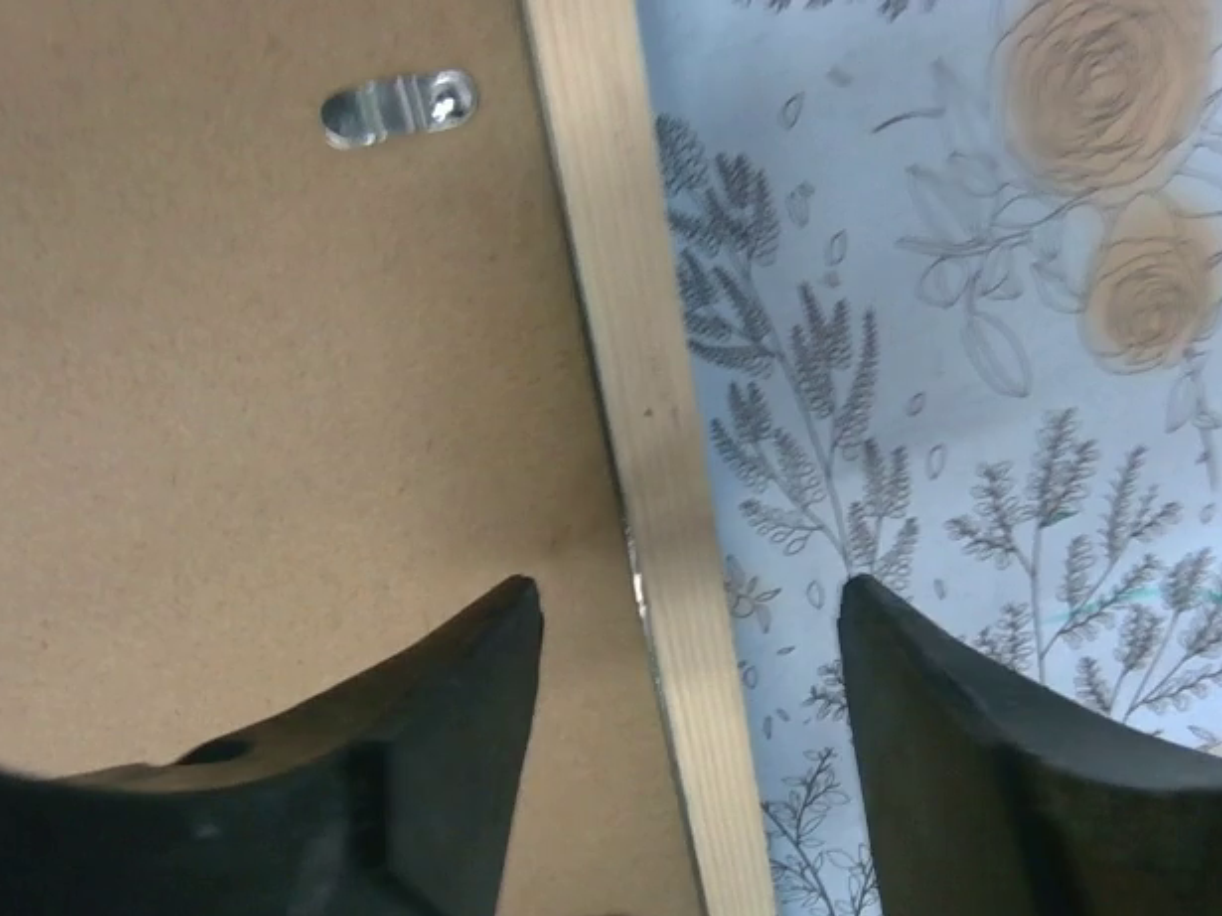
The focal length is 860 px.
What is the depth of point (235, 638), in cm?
16.0
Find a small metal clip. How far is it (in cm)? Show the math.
Pixel: (406, 104)
Opposite edges: (324, 123), (476, 91)
Size in pixels = √((476 - 324)² + (123 - 91)²) = 155 px
True size ≈ 2.4 cm
Distance from the camera = focal length · true size / size in pixels = 860 · 2.4 / 155 = 13.3 cm
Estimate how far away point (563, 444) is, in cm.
15.3
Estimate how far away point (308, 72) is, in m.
0.128
